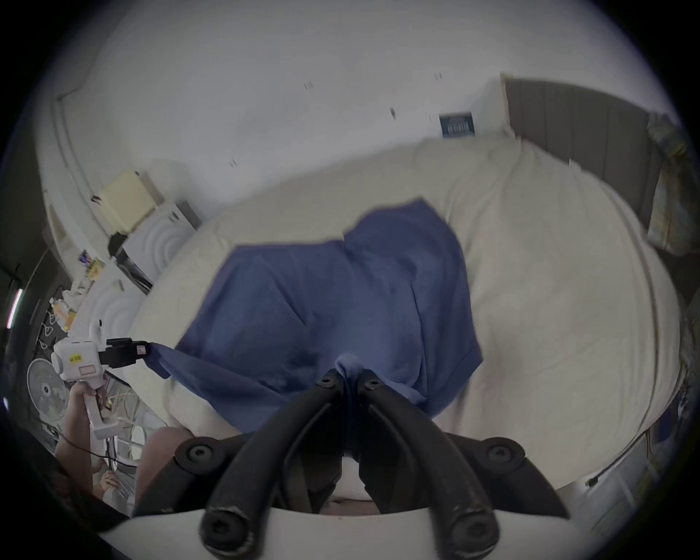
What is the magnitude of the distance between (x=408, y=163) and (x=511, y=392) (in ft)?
2.384

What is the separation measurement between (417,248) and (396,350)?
0.175 meters

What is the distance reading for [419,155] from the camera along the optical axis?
26.57 inches

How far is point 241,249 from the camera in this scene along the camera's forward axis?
589 mm

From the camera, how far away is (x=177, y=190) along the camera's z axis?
119.6 cm

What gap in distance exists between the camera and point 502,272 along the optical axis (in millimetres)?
251

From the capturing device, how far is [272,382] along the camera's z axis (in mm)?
251

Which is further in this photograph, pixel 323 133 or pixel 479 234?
pixel 323 133

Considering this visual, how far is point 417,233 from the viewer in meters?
0.355

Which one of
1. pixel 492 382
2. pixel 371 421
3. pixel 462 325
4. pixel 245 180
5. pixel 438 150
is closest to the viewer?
pixel 371 421

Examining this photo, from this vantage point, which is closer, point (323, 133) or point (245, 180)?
point (323, 133)

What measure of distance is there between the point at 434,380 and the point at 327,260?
0.936ft

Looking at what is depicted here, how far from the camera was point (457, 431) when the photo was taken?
16.2 cm

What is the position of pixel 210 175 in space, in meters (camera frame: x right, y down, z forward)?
(-0.969, -0.732, 1.109)

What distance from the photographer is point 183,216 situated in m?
1.212

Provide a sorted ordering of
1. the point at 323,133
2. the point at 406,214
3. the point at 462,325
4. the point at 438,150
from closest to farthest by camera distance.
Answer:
the point at 462,325 < the point at 406,214 < the point at 438,150 < the point at 323,133

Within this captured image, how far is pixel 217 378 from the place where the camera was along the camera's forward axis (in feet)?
0.783

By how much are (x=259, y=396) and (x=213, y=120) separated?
4.740ft

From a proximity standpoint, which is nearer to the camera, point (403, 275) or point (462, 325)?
point (462, 325)

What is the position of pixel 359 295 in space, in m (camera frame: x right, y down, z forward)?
(0.015, 0.023, 0.320)

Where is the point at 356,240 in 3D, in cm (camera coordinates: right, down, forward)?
(1.3, -7.7, 39.6)

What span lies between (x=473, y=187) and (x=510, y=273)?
0.890ft

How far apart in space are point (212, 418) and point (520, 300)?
52.7 cm
